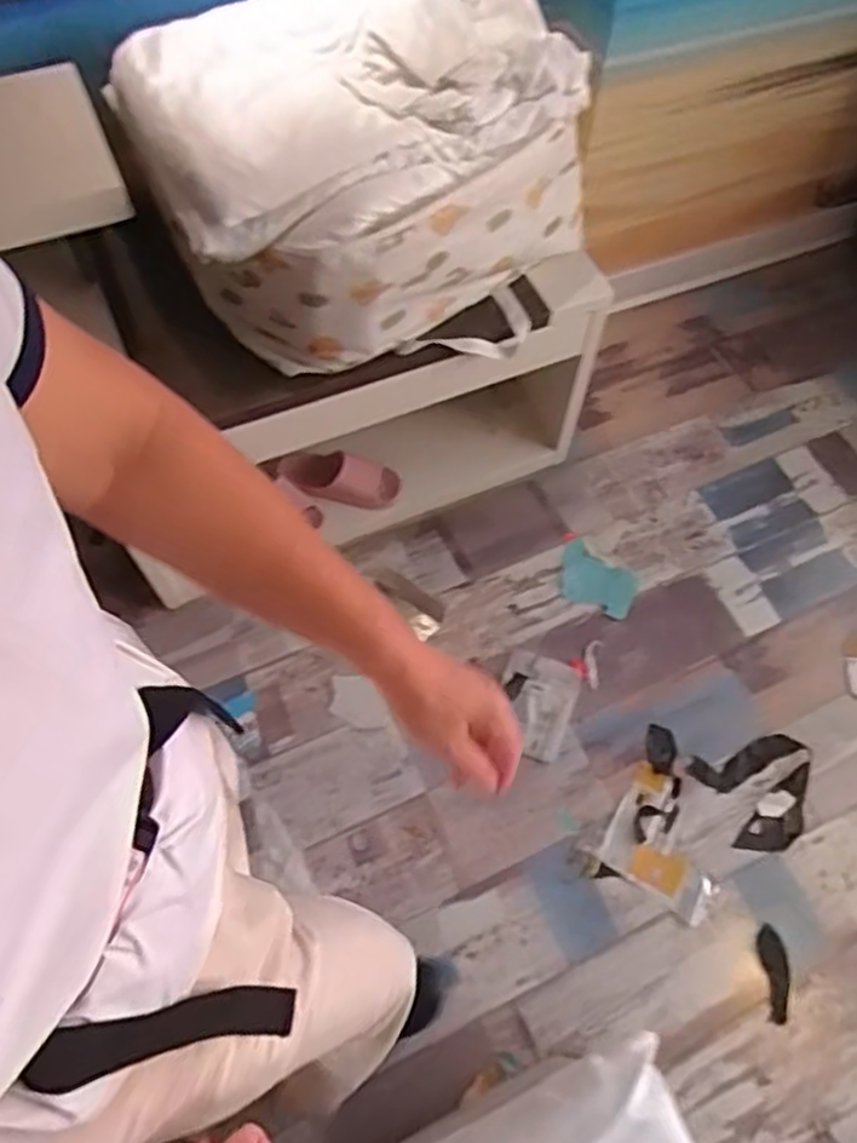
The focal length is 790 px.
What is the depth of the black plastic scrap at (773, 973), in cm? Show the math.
Endpoints: (764, 923), (784, 1024)
True size: about 16.6 cm
Apparent size = sqrt((784 - 764)^2 + (1024 - 923)^2) = 103 px
Depth = focal length * true size / apparent size = 790 * 16.6 / 103 = 127.3 cm
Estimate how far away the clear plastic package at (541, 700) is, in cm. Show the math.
Endpoints: (541, 655), (541, 763)
True size: about 20.1 cm
Apparent size = 763 - 655 = 108 px
Depth = focal length * true size / apparent size = 790 * 20.1 / 108 = 147.0 cm
